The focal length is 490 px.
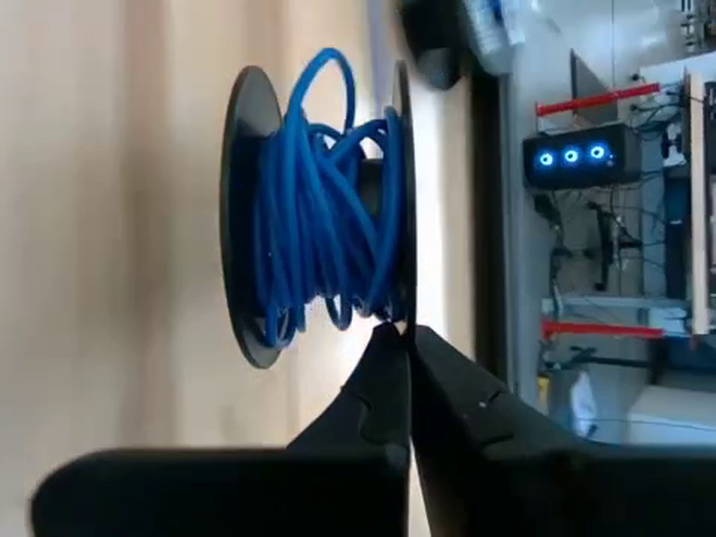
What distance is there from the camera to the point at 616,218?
3409 millimetres

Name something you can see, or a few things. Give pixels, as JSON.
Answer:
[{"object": "black spool", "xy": [239, 218]}]

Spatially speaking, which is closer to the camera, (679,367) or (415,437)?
(415,437)

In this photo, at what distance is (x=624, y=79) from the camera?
4.129 m

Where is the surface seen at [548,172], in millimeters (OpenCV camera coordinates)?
(970, -491, 2444)

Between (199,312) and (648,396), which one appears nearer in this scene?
(199,312)

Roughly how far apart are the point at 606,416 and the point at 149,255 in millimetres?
3873

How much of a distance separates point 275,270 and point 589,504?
73mm

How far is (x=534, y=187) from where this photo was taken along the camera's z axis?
2.577 metres

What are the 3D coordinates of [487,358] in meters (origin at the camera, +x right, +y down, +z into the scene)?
(0.076, 0.053, 0.283)

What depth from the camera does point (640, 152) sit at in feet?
7.747

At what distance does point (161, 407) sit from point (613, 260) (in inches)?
152.26

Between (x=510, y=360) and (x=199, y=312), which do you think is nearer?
(x=199, y=312)

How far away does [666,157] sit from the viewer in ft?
8.555

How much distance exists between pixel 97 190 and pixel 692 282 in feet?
9.240

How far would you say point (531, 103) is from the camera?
257.5 centimetres

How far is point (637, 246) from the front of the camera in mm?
3294

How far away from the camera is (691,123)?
224.3 centimetres
